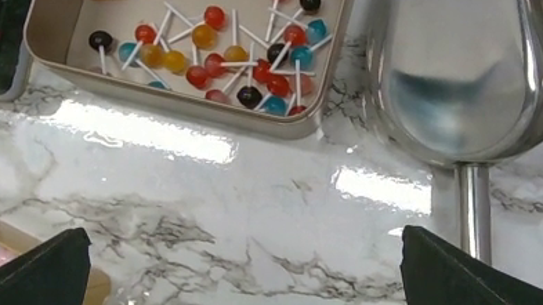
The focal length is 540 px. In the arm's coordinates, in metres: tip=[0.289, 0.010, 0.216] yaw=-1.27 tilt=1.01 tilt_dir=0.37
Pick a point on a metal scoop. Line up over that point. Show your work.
Metal scoop: at (469, 58)
Going straight down, the gripper lands at: (293, 243)
Gap right in the image ≈ 0.114 m
Gap up in the image ≈ 0.113 m
Image right, in the arm's axes = (cos(yaw), sin(yaw)) = (cos(-1.27), sin(-1.27)) = (0.296, -0.955)
Image up, in the arm's axes = (-sin(yaw), cos(yaw)) = (0.955, 0.296)
Move = gap right × image right + gap up × image up = 0.114 × (0.296, -0.955) + 0.113 × (0.955, 0.296) = (0.142, -0.075) m
Goal = tip + move = (0.289, 0.010) + (0.142, -0.075) = (0.431, -0.065) m
Distance to move = √(0.142² + (-0.075)²) = 0.161 m
Lined up to begin with (within 0.02 m)? 0.161 ≥ 0.02, so no
